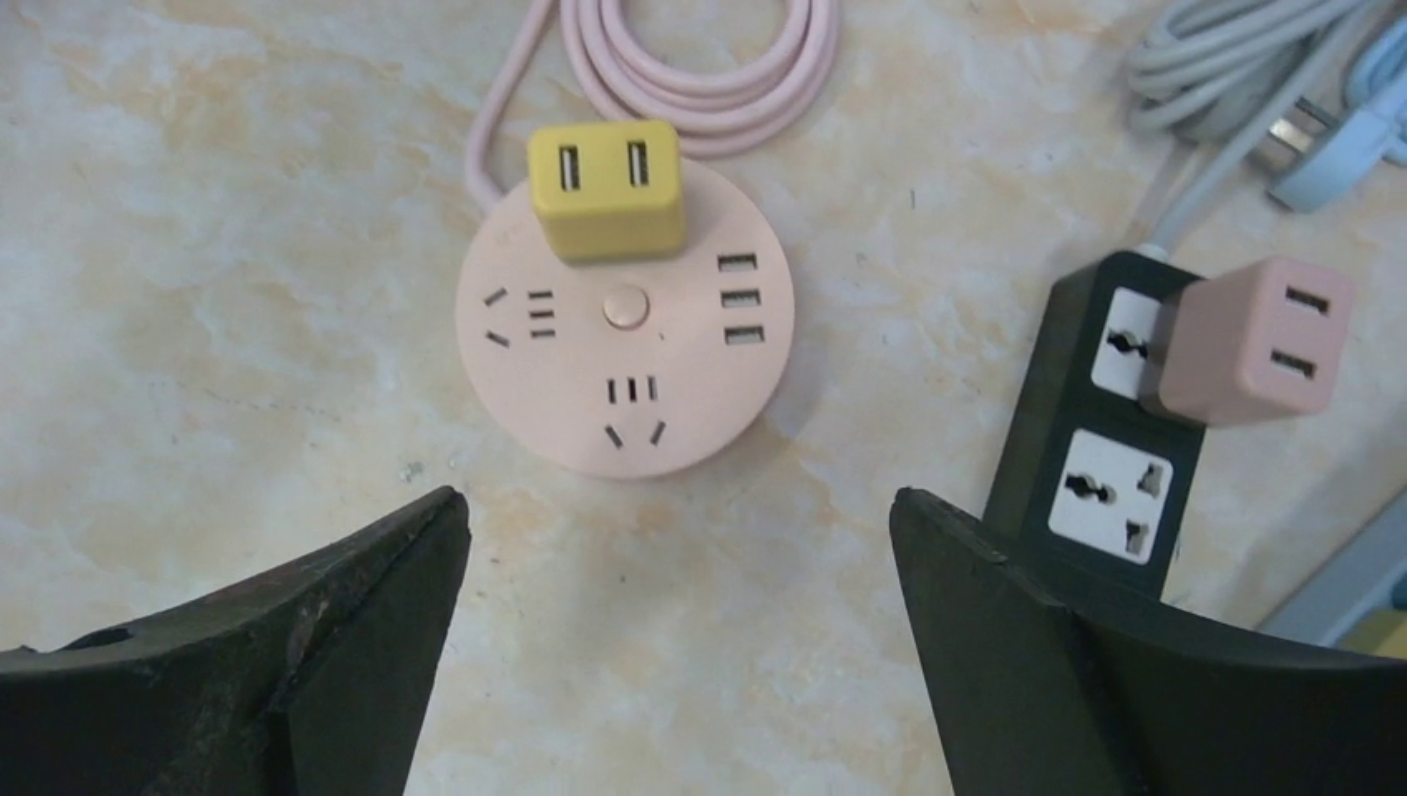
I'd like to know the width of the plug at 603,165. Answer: roughly 0.039m
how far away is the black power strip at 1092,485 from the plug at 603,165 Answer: roughly 0.178m
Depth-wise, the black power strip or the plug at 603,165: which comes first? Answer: the plug
